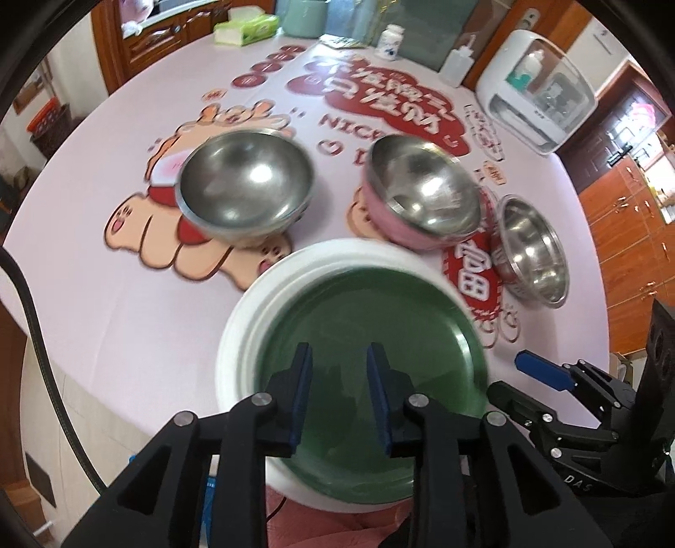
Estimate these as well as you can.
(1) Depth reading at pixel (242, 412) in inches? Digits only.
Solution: 2.7
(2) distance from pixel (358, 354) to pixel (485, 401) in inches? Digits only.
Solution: 4.5
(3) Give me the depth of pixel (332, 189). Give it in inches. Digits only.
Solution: 10.1
